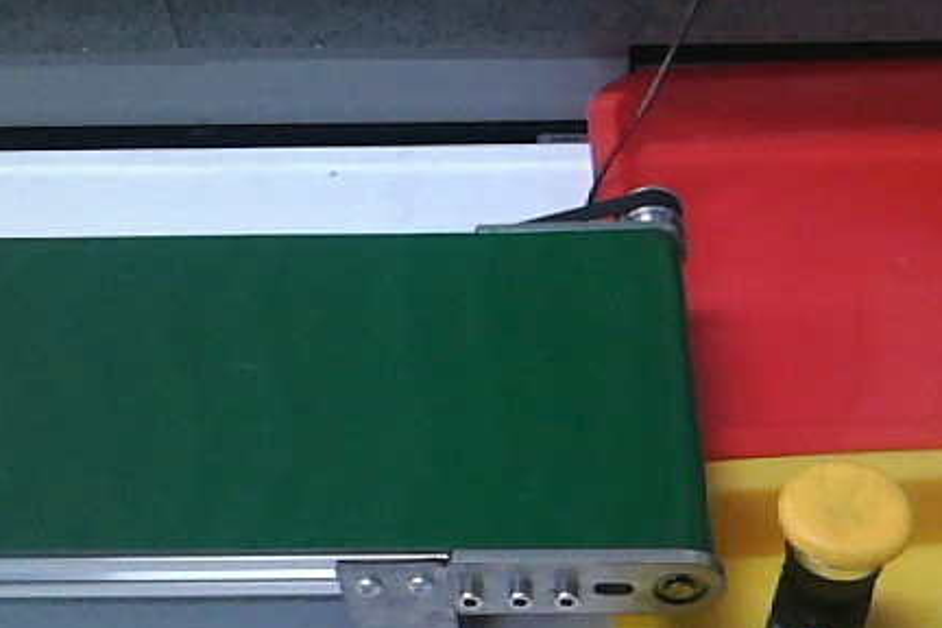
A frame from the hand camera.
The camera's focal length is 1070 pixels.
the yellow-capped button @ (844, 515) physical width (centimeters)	4
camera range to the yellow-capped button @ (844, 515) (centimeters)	31
